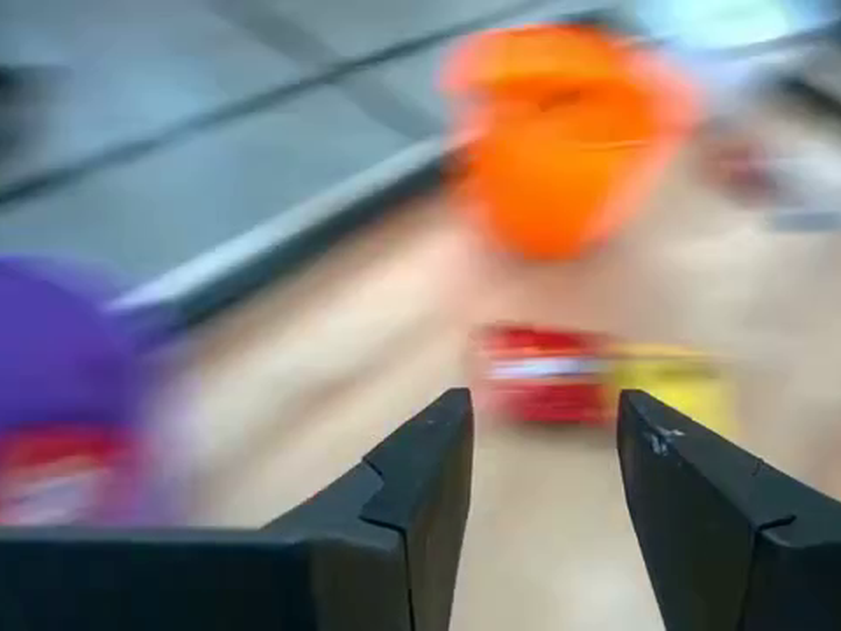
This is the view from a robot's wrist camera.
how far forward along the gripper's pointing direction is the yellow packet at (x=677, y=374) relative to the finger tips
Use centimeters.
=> Roughly 23.6 centimeters.
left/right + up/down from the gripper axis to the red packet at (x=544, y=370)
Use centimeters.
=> Go 1.6 centimeters right and 9.3 centimeters down.
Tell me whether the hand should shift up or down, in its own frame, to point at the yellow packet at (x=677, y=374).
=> You'd move down.
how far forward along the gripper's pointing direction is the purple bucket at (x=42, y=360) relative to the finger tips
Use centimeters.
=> Roughly 11.8 centimeters.
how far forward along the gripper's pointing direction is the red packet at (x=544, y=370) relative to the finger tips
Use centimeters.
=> Roughly 22.1 centimeters.
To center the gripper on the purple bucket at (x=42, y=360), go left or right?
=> The answer is left.
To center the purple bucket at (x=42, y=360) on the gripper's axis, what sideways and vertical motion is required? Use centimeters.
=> Go 20.1 centimeters left and 4.0 centimeters down.
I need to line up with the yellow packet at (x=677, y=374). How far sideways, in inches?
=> Estimate: 4.1 inches right.
